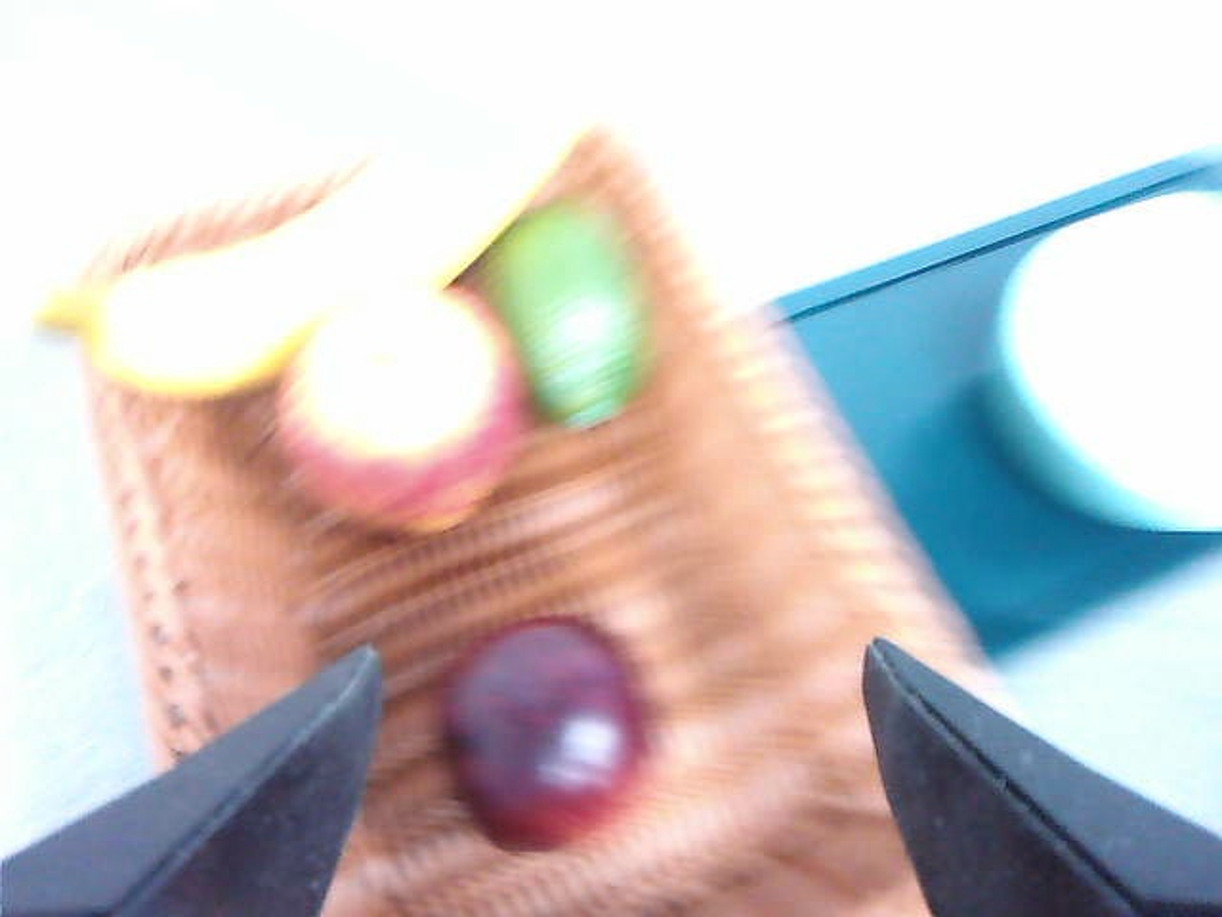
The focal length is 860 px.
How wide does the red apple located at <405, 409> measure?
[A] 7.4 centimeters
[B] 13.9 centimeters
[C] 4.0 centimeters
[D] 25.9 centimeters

A

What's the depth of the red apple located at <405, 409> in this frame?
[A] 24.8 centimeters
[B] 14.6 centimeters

A

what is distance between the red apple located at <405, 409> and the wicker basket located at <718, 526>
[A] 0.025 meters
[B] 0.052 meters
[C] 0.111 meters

C

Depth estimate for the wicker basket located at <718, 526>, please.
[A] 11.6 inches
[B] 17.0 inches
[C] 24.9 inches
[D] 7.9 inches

A

